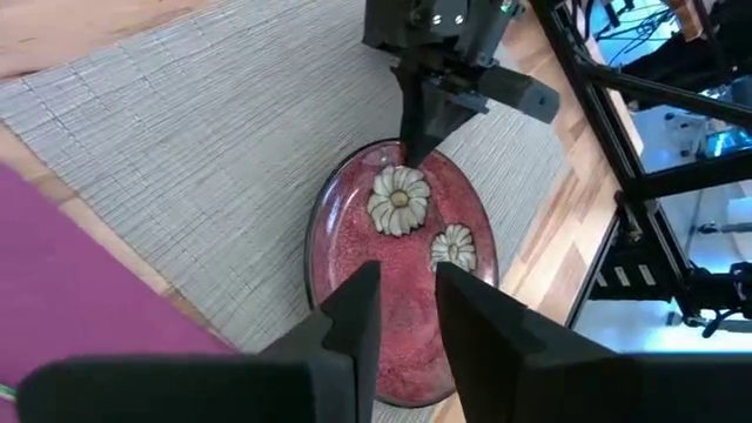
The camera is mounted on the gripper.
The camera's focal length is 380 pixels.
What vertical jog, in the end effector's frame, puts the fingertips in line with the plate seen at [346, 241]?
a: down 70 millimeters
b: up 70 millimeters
a
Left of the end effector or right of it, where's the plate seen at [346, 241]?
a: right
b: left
b
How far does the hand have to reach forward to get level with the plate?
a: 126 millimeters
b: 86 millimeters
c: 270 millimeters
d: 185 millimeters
d
